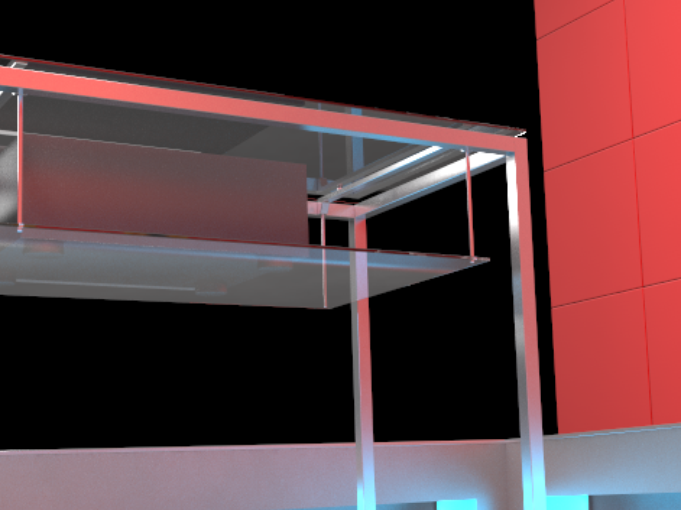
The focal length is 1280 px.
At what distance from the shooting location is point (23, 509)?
2.77 meters

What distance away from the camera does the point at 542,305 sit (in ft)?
14.8

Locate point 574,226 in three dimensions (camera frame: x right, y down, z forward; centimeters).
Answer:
(82, -10, 444)

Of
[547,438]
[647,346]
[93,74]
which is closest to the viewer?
[93,74]

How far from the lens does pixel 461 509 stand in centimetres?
335

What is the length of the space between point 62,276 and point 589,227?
2.71m

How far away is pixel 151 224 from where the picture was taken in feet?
6.11

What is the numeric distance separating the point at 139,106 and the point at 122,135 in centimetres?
27

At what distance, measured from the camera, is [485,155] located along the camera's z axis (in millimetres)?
2076

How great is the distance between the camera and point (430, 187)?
7.29ft

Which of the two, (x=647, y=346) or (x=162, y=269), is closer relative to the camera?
(x=162, y=269)

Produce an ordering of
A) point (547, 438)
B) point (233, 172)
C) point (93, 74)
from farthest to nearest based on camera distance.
point (547, 438), point (233, 172), point (93, 74)

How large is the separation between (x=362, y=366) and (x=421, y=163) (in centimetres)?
43

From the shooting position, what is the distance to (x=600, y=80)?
4.36m

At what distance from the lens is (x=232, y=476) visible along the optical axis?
9.83ft

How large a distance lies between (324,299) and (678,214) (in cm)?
201

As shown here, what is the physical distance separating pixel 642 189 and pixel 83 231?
2.81 m

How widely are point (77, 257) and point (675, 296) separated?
256cm

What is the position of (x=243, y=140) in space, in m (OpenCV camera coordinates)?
(-0.15, -0.18, 2.04)

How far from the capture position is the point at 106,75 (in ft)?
5.63

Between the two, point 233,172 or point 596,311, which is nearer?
point 233,172

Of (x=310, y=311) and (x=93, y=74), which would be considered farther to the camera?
(x=310, y=311)

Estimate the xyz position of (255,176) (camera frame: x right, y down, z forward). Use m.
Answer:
(-0.13, -0.12, 1.95)
